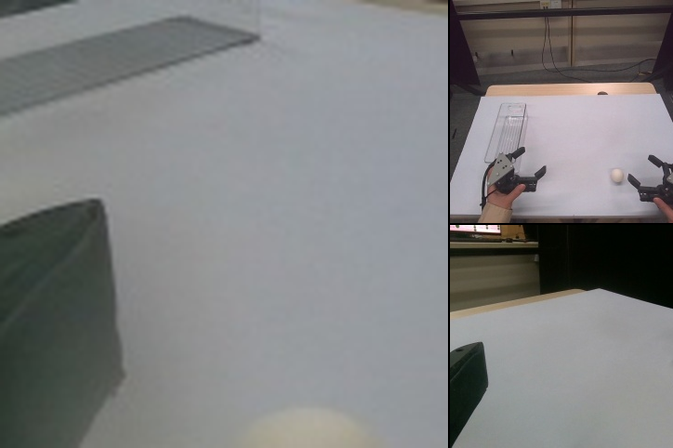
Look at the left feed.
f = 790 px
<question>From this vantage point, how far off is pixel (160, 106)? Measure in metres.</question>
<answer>Pixel (160, 106) sits about 0.442 metres away.</answer>
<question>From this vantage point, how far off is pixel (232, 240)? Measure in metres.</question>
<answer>Pixel (232, 240) sits about 0.303 metres away.</answer>
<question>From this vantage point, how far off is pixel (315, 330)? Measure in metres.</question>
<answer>Pixel (315, 330) sits about 0.246 metres away.</answer>
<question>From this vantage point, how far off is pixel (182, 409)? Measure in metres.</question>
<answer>Pixel (182, 409) sits about 0.226 metres away.</answer>
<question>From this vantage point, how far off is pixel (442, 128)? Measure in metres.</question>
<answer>Pixel (442, 128) sits about 0.370 metres away.</answer>
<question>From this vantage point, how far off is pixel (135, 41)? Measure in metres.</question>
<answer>Pixel (135, 41) sits about 0.475 metres away.</answer>
